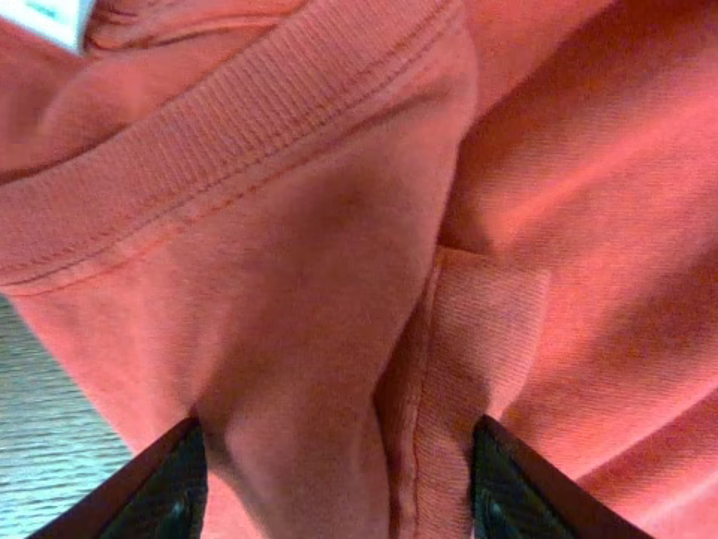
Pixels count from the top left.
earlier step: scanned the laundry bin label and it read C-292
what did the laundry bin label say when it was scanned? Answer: the laundry bin label read C-292.
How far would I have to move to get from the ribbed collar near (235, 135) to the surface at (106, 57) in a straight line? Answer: I'd say 1.1 in.
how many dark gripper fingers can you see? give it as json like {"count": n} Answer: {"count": 2}
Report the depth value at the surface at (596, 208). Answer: Somewhere near 4.1 in.
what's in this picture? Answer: a close-up of a crumpled red garment with a ribbed band, with dark gripper fingers at the bottom edge.
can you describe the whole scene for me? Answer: a reddish piece of clothing fills most of the view, folded and wrinkled, with a stitched ribbed band running across the upper left. two dark gripper fingers reach in from the bottom, and a bit of greyish surface shows at the lower left. there's also a small pale object poking in at the top left corner.
